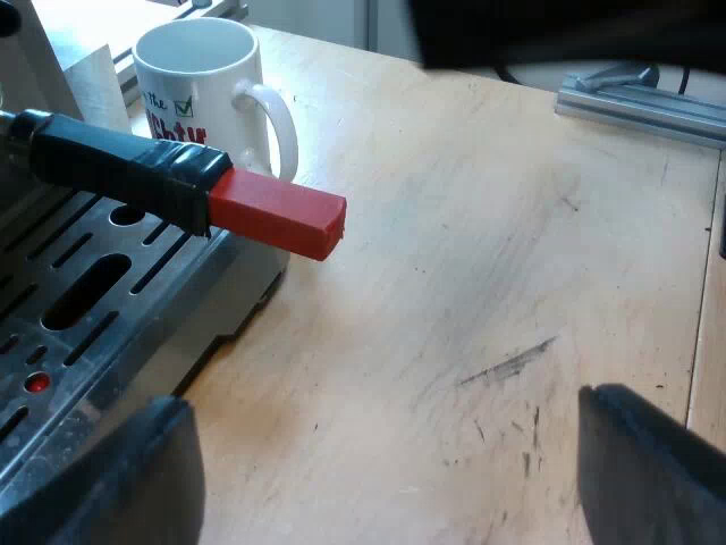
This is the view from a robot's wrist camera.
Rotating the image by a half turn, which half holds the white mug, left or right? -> Right
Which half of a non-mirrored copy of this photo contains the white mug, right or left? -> Left
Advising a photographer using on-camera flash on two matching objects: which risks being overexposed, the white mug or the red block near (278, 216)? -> The red block
